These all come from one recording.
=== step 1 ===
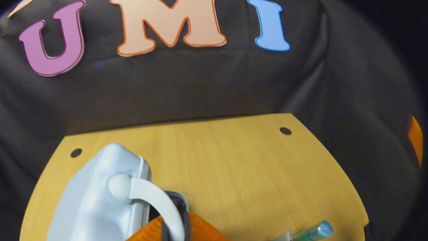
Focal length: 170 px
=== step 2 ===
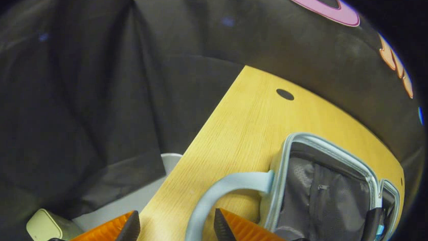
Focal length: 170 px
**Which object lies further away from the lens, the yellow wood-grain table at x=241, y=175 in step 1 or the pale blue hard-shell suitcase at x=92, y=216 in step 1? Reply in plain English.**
Between the yellow wood-grain table at x=241, y=175 in step 1 and the pale blue hard-shell suitcase at x=92, y=216 in step 1, the object deeper in the scene is the yellow wood-grain table.

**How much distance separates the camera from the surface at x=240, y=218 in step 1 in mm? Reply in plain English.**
The estimated depth of the surface at x=240, y=218 in step 1 from the camera is 263 millimetres.

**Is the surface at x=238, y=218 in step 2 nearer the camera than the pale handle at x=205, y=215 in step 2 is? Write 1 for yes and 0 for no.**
1

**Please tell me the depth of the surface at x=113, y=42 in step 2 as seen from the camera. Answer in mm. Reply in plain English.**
The scene depth at the surface at x=113, y=42 in step 2 is 402 millimetres.

